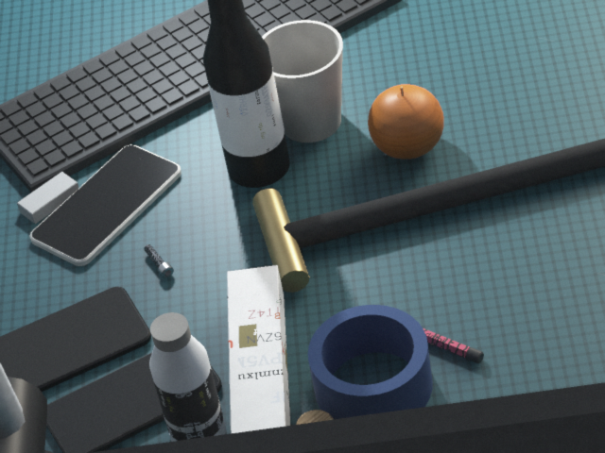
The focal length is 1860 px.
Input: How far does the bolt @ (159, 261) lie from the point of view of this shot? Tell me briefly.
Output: Approximately 5.5 feet.
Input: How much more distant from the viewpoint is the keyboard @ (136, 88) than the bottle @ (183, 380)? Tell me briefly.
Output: 1.3 feet behind.
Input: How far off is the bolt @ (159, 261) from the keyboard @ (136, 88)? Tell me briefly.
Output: About 0.8 feet, straight-line.
